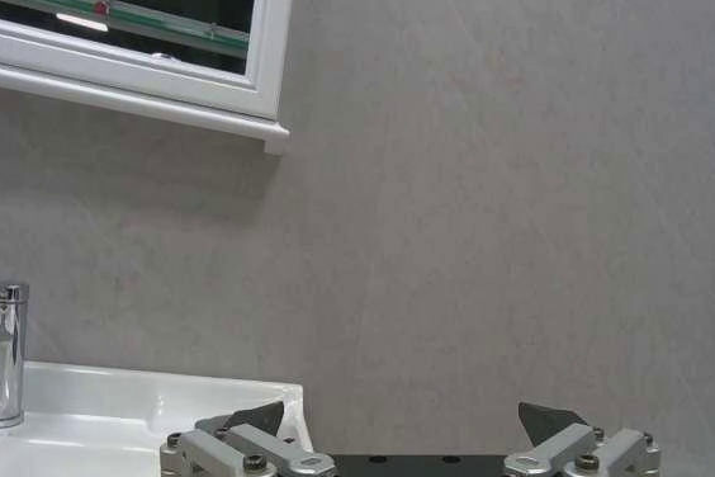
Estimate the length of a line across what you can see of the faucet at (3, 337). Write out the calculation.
Real size ≈ 19.3 cm
Edge pixels: (3, 282), (3, 426)
Apparent size = 426 - 282 = 144 px
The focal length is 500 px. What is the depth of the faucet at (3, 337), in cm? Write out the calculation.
Depth = focal length * real size / apparent size = 500 * 19.3 / 144 = 67.0 cm
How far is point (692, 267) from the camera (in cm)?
101.1
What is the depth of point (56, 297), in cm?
72.8
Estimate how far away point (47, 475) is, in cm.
62.1
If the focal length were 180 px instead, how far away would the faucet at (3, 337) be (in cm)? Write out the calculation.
Depth = focal length * real size / apparent size = 180 * 19.3 / 144 = 24.1 cm
